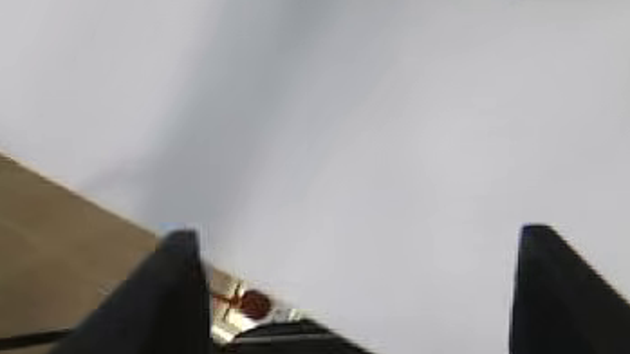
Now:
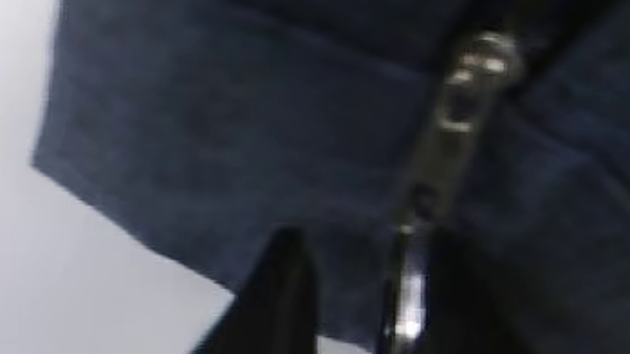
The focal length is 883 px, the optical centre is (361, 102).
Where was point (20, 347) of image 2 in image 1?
out of view
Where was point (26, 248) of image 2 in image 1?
out of view
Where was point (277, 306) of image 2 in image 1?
on the gripper
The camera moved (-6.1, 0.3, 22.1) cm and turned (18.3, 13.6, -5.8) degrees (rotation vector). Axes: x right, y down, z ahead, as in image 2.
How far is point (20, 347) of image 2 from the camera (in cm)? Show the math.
Same point in image 1: out of view, so can't triangulate
Estimated depth ≈ 18.4 cm
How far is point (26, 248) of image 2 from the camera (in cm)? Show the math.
Same point in image 1: out of view, so can't triangulate
Estimated depth ≈ 19.6 cm
